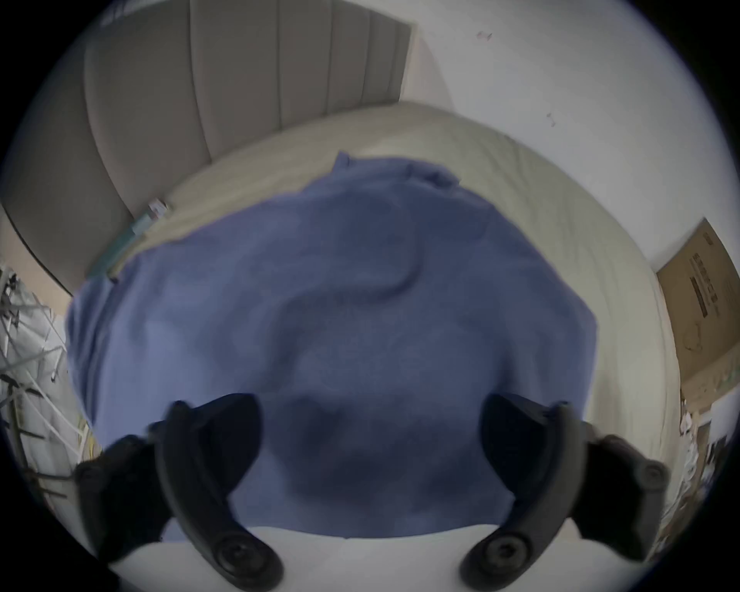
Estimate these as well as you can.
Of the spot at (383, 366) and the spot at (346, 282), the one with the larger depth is the spot at (346, 282).
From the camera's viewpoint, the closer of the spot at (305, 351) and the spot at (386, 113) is the spot at (305, 351).
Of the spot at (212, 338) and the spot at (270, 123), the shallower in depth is the spot at (212, 338).
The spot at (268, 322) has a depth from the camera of 13.6 cm.
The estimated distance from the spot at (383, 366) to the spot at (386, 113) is 60.7 cm.
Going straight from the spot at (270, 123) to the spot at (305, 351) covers 41.7 cm.
